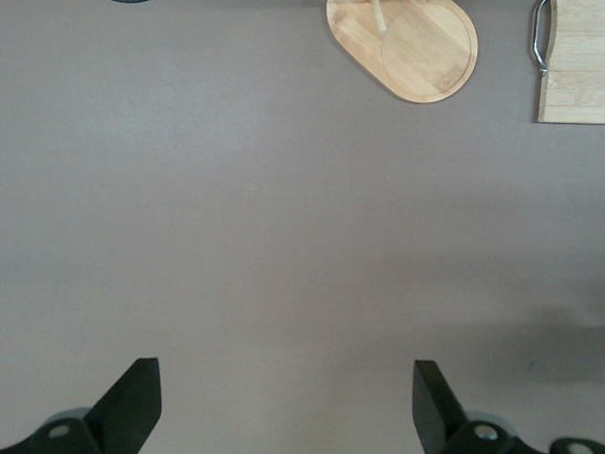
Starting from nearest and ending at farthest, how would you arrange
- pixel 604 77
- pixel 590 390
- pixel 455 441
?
1. pixel 455 441
2. pixel 604 77
3. pixel 590 390

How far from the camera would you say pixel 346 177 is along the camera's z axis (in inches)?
23.97

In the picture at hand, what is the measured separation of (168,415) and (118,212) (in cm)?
33.0

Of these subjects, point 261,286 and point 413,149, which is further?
point 261,286

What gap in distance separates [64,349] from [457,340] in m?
0.606

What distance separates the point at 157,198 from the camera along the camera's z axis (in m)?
0.630

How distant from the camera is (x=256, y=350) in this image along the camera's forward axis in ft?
2.168

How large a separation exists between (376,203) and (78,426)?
53.6cm

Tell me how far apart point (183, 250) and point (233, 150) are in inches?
6.51

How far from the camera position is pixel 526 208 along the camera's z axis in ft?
1.971

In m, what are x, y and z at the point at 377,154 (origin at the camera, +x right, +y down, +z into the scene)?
(0.106, -0.101, 0.601)

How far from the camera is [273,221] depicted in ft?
2.053

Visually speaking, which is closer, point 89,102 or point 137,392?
point 137,392

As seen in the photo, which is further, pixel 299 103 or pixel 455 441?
pixel 299 103

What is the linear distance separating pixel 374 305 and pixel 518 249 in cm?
22.4

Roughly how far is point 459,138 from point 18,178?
0.639 meters

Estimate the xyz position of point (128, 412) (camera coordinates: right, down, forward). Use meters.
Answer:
(-0.051, 0.055, 0.128)

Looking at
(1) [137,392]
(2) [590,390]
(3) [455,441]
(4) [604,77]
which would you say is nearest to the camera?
(3) [455,441]

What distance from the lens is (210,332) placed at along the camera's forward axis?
0.660 m

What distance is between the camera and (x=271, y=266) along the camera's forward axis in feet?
2.091

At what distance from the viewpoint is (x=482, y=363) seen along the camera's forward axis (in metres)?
0.644

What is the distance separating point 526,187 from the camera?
596 mm

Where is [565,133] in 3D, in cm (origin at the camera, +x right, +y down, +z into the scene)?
(36.4, -12.9, 58.0)
